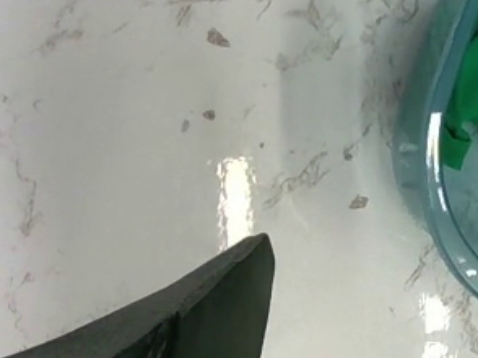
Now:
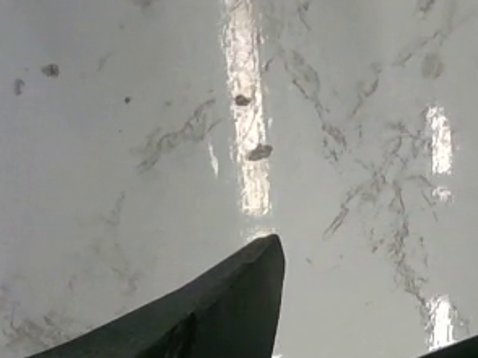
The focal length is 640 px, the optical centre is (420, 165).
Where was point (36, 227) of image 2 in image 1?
[178, 249]
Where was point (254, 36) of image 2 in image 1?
[359, 103]
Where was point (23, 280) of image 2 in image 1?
hidden
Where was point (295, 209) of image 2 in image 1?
[382, 257]
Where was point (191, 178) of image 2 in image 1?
[303, 219]
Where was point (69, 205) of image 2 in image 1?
[206, 232]
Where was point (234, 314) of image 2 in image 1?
on the gripper
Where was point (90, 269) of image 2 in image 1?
hidden
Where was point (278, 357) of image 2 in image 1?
out of view
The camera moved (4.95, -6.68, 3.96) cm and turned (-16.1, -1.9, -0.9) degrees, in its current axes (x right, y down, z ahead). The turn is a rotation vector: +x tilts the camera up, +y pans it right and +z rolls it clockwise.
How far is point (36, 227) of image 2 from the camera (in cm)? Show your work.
Same point in image 1: (178, 249)
Lens distortion: small
Without the rotation = (178, 249) rotated by (16.1, 1.9, 0.9) degrees = (201, 64)
Shift in x = 201 - 36 = 165 px
Pixels from centre = 201 - 420 = -219 px
Depth = (focal length · move right - pixels from centre · move ahead) / shift = (640 · 4.95 - (-219) · 3.96) / 165 = (3168 - (-867.24)) / 165 = 4035.24 / 165 = 24.5 cm
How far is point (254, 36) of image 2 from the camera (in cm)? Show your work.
Same point in image 1: (359, 103)
Lens distortion: small
Without the rotation = (359, 103) rotated by (16.1, 1.9, 0.9) degrees = (379, -89)
Shift in x = 379 - 254 = 125 px
Pixels from centre = 379 - 420 = -41 px
Depth = (focal length · move right - pixels from centre · move ahead) / shift = (640 · 4.95 - (-41) · 3.96) / 125 = (3168 - (-162.36)) / 125 = 3330.36 / 125 = 26.6 cm
